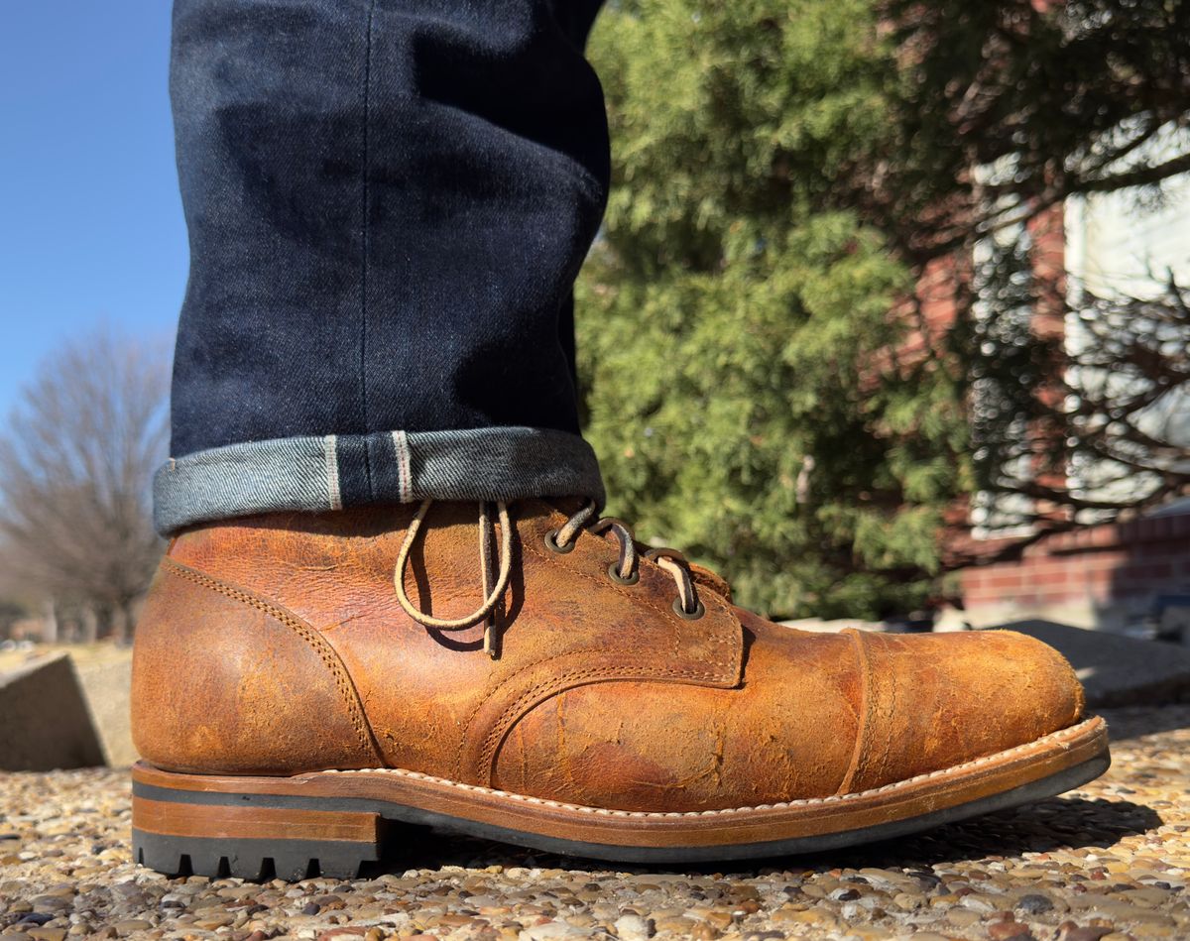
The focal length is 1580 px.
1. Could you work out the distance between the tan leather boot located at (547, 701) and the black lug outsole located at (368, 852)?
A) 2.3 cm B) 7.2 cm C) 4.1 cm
B)
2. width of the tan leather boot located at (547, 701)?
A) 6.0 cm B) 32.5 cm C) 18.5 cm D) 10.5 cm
D)
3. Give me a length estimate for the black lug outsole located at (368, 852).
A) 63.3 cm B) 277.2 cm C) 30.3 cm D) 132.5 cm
C)
